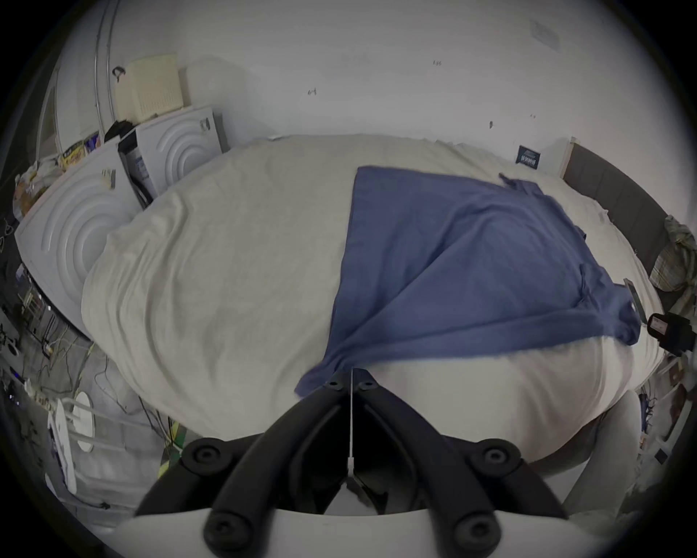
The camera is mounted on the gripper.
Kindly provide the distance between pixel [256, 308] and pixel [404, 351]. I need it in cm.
about 16.2 cm

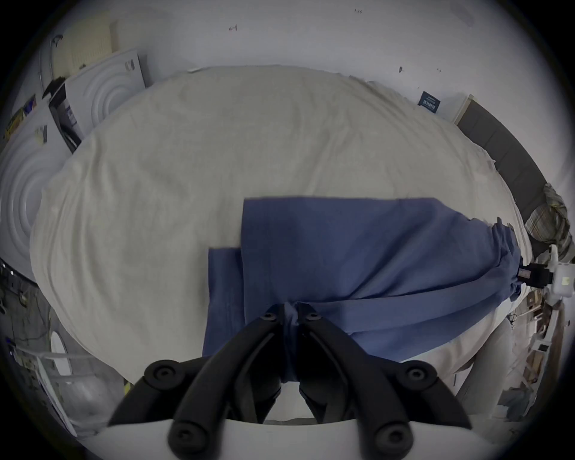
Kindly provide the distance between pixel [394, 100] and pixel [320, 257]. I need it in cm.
about 77.3 cm

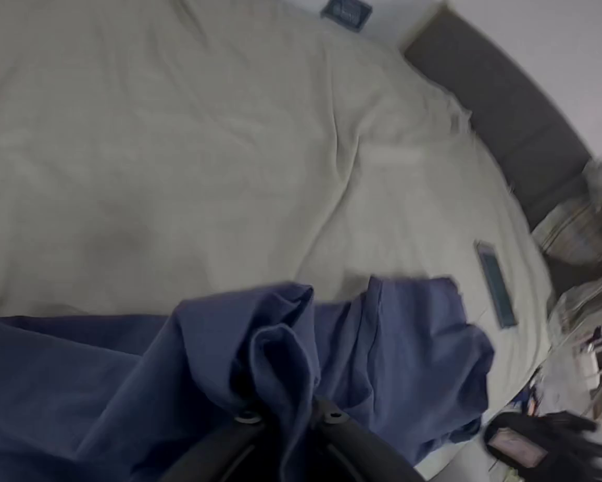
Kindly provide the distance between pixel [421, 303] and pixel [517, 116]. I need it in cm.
about 77.7 cm

